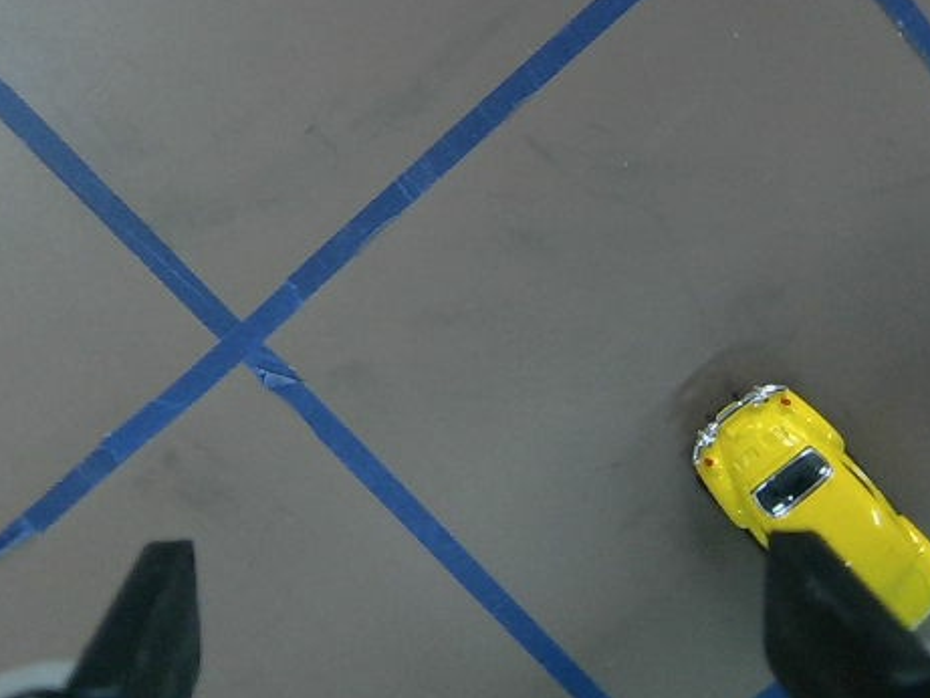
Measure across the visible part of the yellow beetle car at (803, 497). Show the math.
Actual size ≈ 9.6 cm
Edges: (726, 408), (914, 627)
Apparent size = √((914 - 726)² + (627 - 408)²) = 289 px
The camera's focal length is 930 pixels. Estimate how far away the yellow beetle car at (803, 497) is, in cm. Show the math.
Depth = focal length × actual size / apparent size = 930 × 9.6 / 289 = 30.9 cm
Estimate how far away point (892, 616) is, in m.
0.118
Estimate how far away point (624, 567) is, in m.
0.344
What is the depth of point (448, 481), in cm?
33.6
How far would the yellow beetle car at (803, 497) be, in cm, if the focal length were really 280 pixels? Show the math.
Depth = focal length × actual size / apparent size = 280 × 9.6 / 289 = 9.3 cm
